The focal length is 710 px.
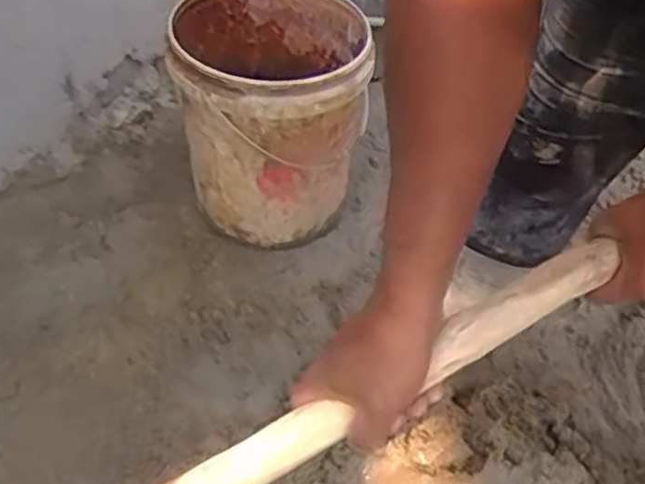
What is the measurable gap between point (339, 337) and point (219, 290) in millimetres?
667

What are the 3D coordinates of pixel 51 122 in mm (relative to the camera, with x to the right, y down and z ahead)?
(-441, -198, 1202)

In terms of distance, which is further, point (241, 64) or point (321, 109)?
point (241, 64)

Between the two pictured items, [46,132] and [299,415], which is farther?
[46,132]

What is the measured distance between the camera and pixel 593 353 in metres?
1.08

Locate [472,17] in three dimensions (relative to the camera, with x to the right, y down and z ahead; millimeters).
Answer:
(91, -136, 415)

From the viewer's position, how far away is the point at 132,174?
1291 mm

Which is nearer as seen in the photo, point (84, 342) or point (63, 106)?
point (84, 342)

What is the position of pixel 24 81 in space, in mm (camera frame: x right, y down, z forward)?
(-449, -246, 1114)

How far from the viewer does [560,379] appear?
1.08 meters

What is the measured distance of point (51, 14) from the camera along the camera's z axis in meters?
1.11

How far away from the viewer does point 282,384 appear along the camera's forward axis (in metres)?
1.06

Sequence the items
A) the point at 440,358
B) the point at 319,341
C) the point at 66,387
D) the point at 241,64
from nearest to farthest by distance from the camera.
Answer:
the point at 440,358
the point at 66,387
the point at 319,341
the point at 241,64

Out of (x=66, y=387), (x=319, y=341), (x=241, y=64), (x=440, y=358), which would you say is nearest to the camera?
(x=440, y=358)

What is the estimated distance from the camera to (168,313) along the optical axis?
1113mm

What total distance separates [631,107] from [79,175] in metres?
0.93

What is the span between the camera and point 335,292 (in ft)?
3.82

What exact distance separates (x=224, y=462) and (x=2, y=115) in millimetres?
786

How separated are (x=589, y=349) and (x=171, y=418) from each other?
633 mm

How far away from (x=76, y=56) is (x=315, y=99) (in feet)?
1.48

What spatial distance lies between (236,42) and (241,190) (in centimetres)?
28.4

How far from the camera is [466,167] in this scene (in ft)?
1.48

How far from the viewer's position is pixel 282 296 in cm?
115.5
